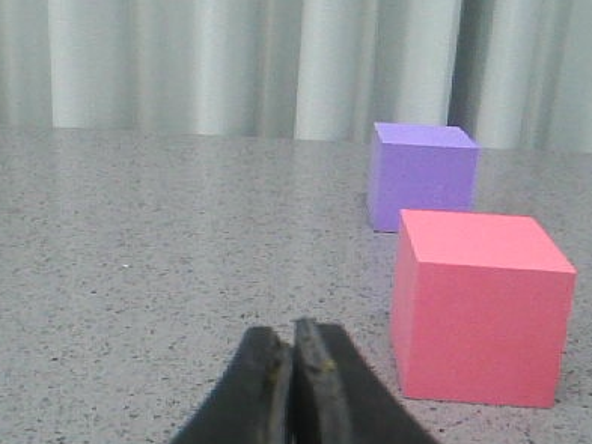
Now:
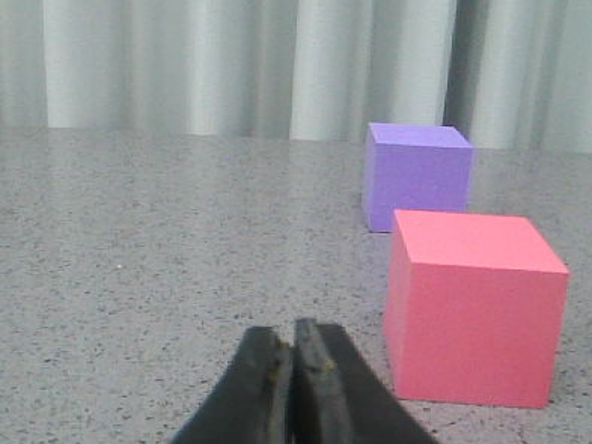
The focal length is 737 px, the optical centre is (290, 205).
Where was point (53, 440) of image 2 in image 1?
[61, 438]
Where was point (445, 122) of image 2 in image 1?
[449, 122]
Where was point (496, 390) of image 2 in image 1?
[502, 390]
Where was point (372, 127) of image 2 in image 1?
[378, 127]
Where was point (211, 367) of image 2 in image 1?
[218, 367]
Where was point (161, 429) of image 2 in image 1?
[169, 428]
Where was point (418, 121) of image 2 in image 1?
[422, 121]
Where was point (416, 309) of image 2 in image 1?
[423, 308]
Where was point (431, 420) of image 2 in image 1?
[438, 420]
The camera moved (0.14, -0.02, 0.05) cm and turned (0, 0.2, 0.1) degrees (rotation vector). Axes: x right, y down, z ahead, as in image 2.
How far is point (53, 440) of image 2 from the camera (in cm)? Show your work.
Same point in image 1: (61, 438)
Lens distortion: small
Corrected for the turn = (61, 438) rotated by (0, -0.2, -0.1) degrees = (59, 439)
Parallax in x = 59 - 53 = 6 px, too small to triangulate
Depth ≈ 26.2 cm
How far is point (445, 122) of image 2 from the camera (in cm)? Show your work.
Same point in image 1: (449, 122)
Lens distortion: small
Corrected for the turn = (449, 122) rotated by (0, -0.2, -0.1) degrees = (446, 122)
Parallax in x = 446 - 445 = 1 px, too small to triangulate
Depth ≈ 75.2 cm
